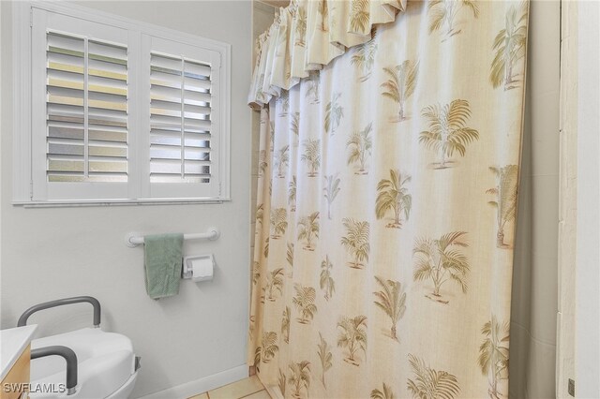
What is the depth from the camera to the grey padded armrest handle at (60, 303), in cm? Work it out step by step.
Edges: (19, 317), (101, 317)
Real span parallel to the image plane ≈ 38.8 cm
Apparent span = 101 - 19 = 82 px
Focal length ≈ 280 px
Distance from the camera = focal length · real span / apparent span = 280 · 38.8 / 82 = 132.5 cm
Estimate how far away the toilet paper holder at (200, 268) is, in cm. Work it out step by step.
Edges: (182, 268), (214, 268)
Real span parallel to the image plane ≈ 19.4 cm
Apparent span = 214 - 182 = 32 px
Distance from the camera = focal length · real span / apparent span = 280 · 19.4 / 32 = 169.8 cm
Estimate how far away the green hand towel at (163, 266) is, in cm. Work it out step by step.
Edges: (163, 234), (165, 297)
Real span parallel to the image plane ≈ 36.1 cm
Apparent span = √((165 - 163)² + (297 - 234)²) = 63 px
Distance from the camera = focal length · real span / apparent span = 280 · 36.1 / 63 = 160.4 cm
